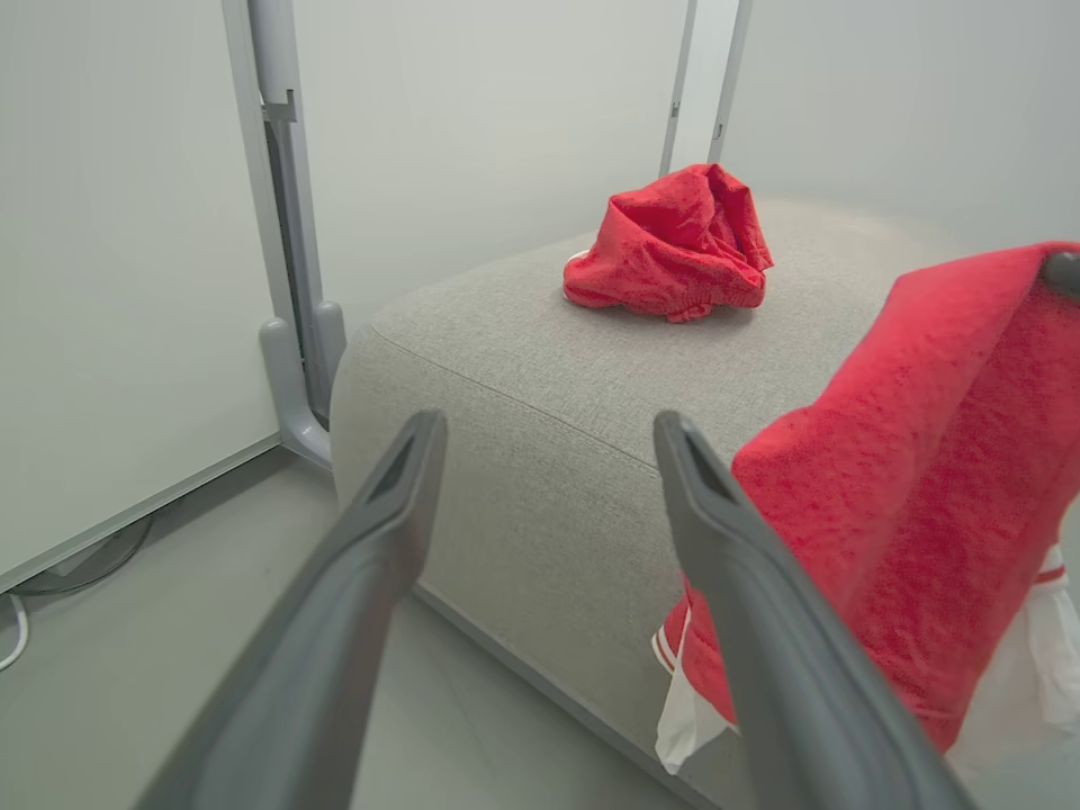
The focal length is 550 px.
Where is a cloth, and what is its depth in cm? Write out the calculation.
Location: (675, 262)
Edges: (564, 271), (760, 228)
Apparent span = √((760 − 564)² + (271 − 228)²) = 201 px
Physical span ≈ 16.2 cm
Depth = focal length × physical span / apparent span = 550 × 16.2 / 201 = 44.3 cm
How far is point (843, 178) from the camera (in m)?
1.204
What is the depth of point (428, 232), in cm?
85.0
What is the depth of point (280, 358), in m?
0.703
